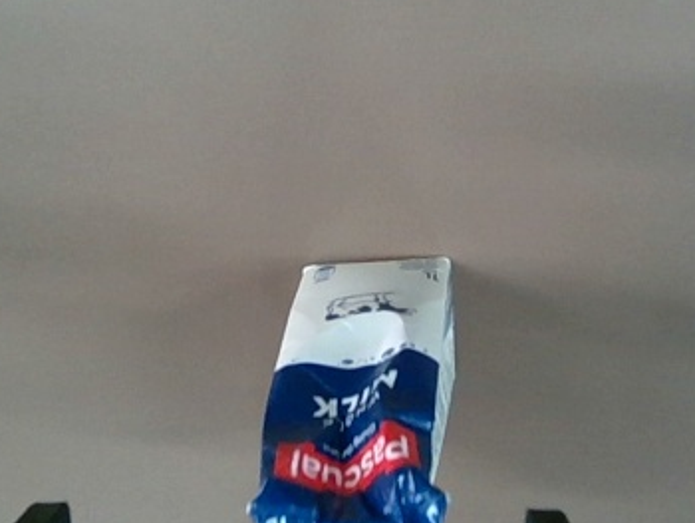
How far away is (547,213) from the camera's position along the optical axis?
373 millimetres

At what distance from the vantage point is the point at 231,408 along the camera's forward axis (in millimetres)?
433

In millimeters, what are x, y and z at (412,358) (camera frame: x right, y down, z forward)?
(23, 35, 279)

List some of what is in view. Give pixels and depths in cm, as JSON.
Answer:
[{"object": "milk", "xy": [364, 502], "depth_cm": 22.6}]

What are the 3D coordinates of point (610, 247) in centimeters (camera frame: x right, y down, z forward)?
(12.9, -0.7, 37.6)

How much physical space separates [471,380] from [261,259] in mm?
129

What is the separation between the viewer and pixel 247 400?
0.430 metres

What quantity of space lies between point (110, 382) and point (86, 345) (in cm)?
2.6

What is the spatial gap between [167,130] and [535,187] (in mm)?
180

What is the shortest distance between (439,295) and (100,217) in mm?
182

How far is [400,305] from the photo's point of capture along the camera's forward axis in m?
0.318

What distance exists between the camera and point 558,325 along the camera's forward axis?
39.4cm

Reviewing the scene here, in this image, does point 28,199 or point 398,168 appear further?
point 28,199

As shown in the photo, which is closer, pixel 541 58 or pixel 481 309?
pixel 541 58

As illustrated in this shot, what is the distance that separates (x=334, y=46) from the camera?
1.156 ft

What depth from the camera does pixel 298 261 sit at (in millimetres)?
395

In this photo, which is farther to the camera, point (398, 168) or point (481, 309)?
point (481, 309)

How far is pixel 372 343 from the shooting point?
29.4cm
